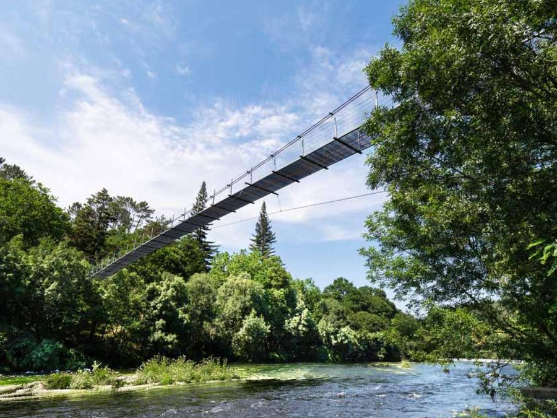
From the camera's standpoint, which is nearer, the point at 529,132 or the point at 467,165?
the point at 529,132

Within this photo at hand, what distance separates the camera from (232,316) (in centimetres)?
3043

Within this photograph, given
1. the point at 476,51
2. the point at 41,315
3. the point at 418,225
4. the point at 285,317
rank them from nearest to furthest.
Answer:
the point at 476,51 → the point at 418,225 → the point at 41,315 → the point at 285,317

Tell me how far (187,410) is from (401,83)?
1059 cm

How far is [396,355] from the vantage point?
54.4 m

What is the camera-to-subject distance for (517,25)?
5258 mm

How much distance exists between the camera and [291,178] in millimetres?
13375

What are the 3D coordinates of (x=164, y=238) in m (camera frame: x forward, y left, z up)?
(19.88, 6.39, -1.63)

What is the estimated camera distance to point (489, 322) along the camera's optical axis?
10189 millimetres

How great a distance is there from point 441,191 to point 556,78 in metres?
2.80

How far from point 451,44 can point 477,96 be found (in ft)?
3.11

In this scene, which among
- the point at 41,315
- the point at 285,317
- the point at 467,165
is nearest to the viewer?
the point at 467,165

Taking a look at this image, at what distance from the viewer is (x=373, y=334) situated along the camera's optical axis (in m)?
49.8

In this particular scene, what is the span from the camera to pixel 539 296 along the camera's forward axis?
309 inches

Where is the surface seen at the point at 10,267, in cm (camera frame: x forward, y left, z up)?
(2134, 1667, -367)

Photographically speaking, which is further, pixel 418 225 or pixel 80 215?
pixel 80 215

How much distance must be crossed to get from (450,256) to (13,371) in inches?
900

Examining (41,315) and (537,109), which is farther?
(41,315)

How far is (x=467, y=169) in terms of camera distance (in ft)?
22.6

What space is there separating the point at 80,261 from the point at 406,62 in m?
26.8

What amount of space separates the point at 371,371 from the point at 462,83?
28596mm

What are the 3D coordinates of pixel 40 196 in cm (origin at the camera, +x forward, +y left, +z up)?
(4403, 3037, 156)

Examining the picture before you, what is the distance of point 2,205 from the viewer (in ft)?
123
